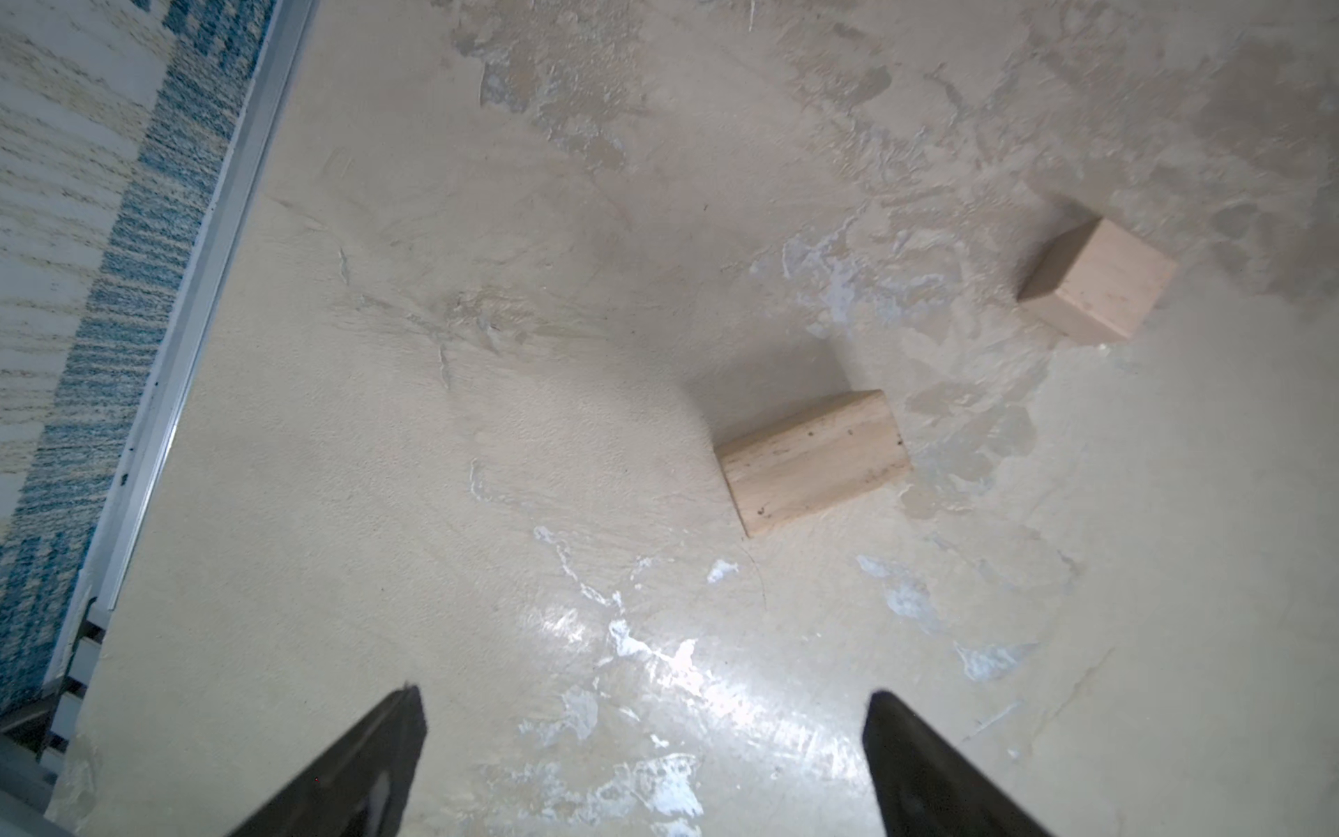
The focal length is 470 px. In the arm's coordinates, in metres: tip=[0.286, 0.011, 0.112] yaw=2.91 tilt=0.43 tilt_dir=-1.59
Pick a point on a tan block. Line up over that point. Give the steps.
Tan block: at (834, 451)
Going straight down, the gripper lands at: (662, 523)
Gap right in the image ≈ 0.060 m
Gap up in the image ≈ 0.033 m
Image right, in the arm's axes = (cos(yaw), sin(yaw)) = (cos(2.91), sin(2.91)) = (-0.973, 0.230)
Image up, in the arm's axes = (-sin(yaw), cos(yaw)) = (-0.230, -0.973)
Move = gap right × image right + gap up × image up = 0.060 × (-0.973, 0.230) + 0.033 × (-0.230, -0.973) = (-0.066, -0.018) m
Target = tip + move = (0.286, 0.011) + (-0.066, -0.018) = (0.220, -0.007) m
Length of the move = √((-0.066)² + (-0.018)²) = 0.068 m
Lined up already (within 0.02 m)? 0.068 ≥ 0.02, so no
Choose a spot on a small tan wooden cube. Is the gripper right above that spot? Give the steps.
Small tan wooden cube: at (1099, 280)
Going straight down, the gripper lands at: (662, 523)
Gap right in the image ≈ 0.151 m
Gap up in the image ≈ 0.086 m
Image right, in the arm's axes = (cos(yaw), sin(yaw)) = (cos(2.91), sin(2.91)) = (-0.973, 0.230)
Image up, in the arm's axes = (-sin(yaw), cos(yaw)) = (-0.230, -0.973)
Move = gap right × image right + gap up × image up = 0.151 × (-0.973, 0.230) + 0.086 × (-0.230, -0.973) = (-0.167, -0.049) m
Target = tip + move = (0.286, 0.011) + (-0.167, -0.049) = (0.119, -0.038) m
Length of the move = √((-0.167)² + (-0.049)²) = 0.174 m
Lined up (within 0.02 m)? 0.174 ≥ 0.02, so no
